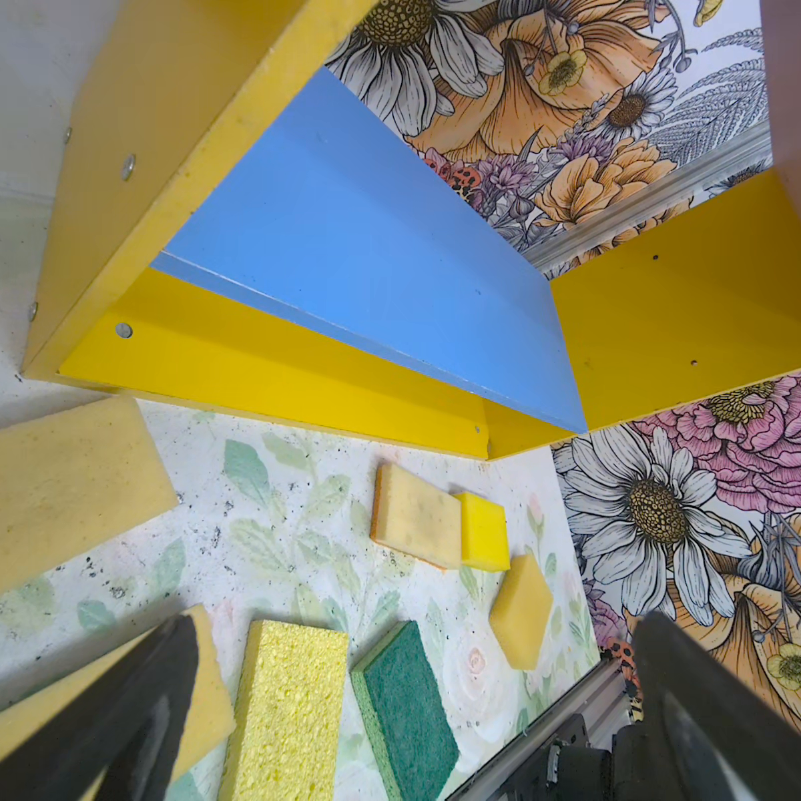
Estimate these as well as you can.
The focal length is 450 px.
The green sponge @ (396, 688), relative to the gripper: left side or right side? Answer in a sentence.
To reach the green sponge @ (396, 688), the hand has to go left.
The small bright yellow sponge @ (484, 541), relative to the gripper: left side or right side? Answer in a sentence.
To reach the small bright yellow sponge @ (484, 541), the hand has to go right.
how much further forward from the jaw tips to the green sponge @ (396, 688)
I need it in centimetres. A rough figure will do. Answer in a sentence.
Along where the gripper points, the separation between its tips and the green sponge @ (396, 688) is 16 centimetres.
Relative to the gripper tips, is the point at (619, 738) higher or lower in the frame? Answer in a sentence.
The point at (619, 738) is lower in the frame.
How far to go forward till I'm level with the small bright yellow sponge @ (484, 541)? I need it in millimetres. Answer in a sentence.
The approach-axis offset between the TCP and the small bright yellow sponge @ (484, 541) is 321 millimetres.
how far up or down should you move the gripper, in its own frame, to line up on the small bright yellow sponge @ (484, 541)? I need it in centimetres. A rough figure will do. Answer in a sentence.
The up/down offset of the small bright yellow sponge @ (484, 541) from the tool axis, in gripper coordinates, is 29 centimetres down.
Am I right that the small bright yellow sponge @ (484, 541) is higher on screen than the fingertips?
Yes.
